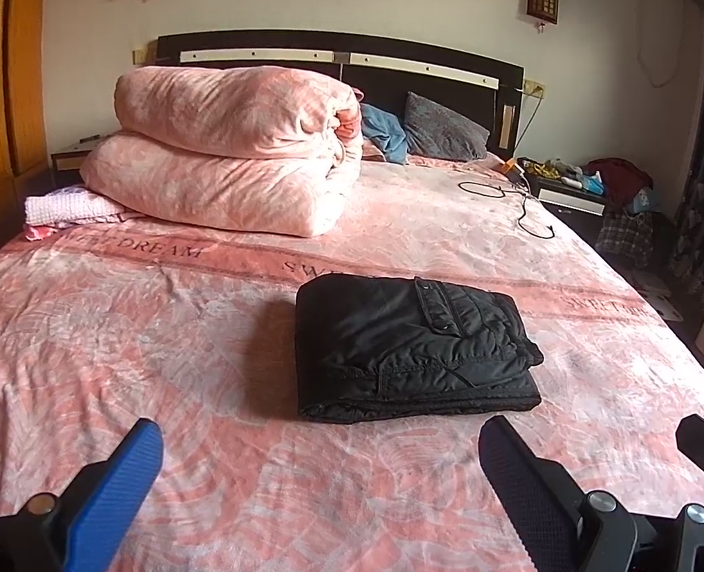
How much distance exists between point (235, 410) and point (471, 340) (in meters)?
0.305

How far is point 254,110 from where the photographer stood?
0.769 metres

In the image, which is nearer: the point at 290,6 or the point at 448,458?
the point at 448,458

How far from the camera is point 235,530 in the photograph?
300 mm

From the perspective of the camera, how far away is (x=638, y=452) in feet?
1.371

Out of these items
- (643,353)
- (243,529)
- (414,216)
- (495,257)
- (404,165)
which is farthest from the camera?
(404,165)

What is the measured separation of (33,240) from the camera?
749 millimetres

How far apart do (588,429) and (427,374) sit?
0.272 m

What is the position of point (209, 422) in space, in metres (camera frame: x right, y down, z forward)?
(-0.163, 0.157, 0.414)

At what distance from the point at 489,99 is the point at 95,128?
227.3 cm

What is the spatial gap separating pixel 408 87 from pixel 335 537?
199.4 cm

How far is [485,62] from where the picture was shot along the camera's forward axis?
5.879ft

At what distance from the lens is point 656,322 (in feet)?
2.553

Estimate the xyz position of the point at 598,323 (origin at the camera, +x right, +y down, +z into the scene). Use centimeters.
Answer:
(52.0, 7.2, 71.0)

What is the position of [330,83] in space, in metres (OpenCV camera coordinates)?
(-0.046, -0.500, 0.878)

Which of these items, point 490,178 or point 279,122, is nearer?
point 279,122

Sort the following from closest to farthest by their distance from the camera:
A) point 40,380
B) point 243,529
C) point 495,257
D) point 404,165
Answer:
point 243,529
point 40,380
point 495,257
point 404,165

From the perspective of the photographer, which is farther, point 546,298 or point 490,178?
point 490,178

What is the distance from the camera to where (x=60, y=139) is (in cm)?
186.7

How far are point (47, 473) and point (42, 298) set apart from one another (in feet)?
1.281

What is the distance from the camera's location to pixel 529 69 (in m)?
1.823

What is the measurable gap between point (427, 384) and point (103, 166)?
89.7 cm

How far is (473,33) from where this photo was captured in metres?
1.736
